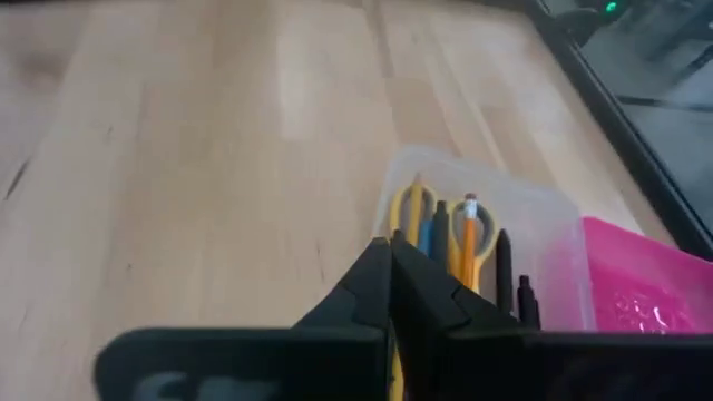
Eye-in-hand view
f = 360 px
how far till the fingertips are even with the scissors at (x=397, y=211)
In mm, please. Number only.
120
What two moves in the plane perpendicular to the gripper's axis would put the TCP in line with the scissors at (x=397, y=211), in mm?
right 16; down 33
